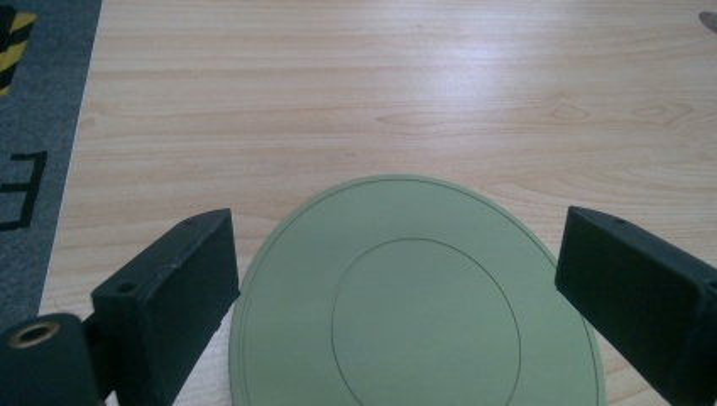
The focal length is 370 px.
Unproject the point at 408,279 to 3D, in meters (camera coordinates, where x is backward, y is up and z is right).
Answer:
(-0.170, -0.035, 0.023)

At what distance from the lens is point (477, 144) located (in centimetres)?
22.7

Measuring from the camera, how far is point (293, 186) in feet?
0.62

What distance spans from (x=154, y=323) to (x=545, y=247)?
0.598 ft

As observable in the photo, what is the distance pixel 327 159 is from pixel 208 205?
0.07 m

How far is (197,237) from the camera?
0.08 m

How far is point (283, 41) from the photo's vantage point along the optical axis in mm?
248

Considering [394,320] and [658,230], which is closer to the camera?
[394,320]

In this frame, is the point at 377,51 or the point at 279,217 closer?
the point at 279,217

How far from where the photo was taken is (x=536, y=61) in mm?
283

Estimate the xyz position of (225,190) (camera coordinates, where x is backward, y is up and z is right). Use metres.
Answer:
(-0.183, 0.007, -0.067)

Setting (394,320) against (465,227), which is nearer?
(394,320)

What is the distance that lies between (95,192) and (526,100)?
265 millimetres

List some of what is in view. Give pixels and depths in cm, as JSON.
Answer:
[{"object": "flat sage-green plate", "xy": [415, 312], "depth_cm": 16.2}]

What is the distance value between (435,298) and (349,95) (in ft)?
0.44

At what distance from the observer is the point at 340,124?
217 mm

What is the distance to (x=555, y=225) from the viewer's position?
204 mm

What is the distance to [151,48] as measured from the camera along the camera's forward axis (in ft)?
0.74
